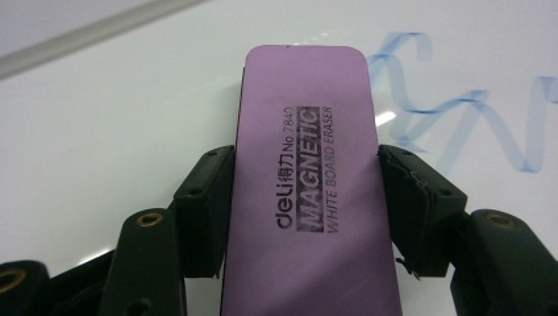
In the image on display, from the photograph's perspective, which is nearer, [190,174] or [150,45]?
[190,174]

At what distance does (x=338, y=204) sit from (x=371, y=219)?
10 mm

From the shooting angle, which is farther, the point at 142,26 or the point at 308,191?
the point at 142,26

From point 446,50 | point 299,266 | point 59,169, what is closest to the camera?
point 299,266

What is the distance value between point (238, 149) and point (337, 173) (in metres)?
0.03

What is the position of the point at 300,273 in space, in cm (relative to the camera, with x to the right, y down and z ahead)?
(0.6, 3.1, 7.7)

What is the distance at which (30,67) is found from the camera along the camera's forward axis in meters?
0.16

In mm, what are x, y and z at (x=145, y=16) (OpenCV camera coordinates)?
(-82, -87, 174)

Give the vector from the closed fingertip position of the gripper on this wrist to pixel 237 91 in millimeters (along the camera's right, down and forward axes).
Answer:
(-31, -42, 35)

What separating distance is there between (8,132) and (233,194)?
139 mm

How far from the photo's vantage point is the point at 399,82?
0.15 meters

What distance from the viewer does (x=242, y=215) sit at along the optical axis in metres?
0.08

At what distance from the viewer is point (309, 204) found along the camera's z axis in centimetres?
8.3

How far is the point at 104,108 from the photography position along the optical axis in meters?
0.15

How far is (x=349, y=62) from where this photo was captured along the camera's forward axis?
102 mm

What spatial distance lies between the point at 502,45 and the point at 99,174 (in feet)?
0.71

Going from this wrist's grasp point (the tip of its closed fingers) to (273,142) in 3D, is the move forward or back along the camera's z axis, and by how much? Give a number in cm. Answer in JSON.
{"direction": "back", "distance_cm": 2.3}

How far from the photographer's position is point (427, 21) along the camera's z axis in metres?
0.17

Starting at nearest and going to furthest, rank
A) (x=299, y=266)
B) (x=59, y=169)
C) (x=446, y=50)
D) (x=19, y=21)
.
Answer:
(x=299, y=266), (x=59, y=169), (x=446, y=50), (x=19, y=21)

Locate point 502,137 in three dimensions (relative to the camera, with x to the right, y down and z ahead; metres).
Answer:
(0.103, -0.010, 0.131)

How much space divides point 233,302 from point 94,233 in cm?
8.1

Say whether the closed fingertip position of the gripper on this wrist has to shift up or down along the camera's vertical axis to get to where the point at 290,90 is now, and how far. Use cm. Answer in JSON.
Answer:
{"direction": "up", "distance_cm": 3.1}

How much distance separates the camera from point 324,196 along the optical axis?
0.275ft

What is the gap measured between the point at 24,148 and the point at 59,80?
0.136ft

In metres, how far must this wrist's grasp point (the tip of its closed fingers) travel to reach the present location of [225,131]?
0.05

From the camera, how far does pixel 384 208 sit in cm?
8.3
